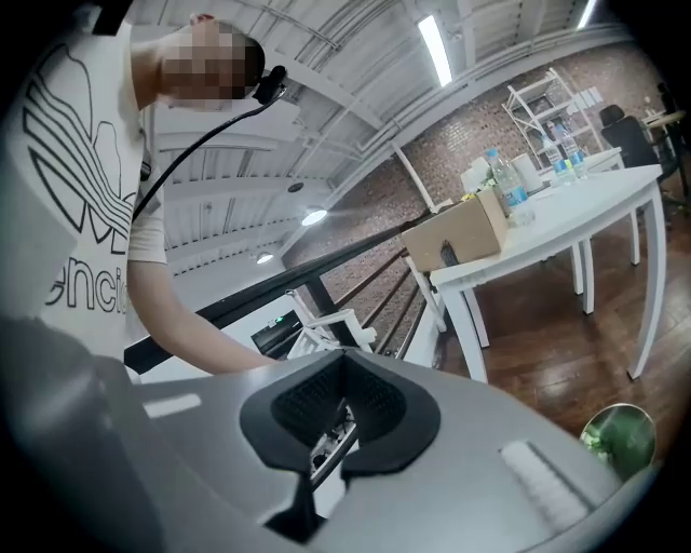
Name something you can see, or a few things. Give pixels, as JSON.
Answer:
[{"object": "railing", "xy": [324, 264]}]

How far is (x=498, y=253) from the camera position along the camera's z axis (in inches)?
13.29
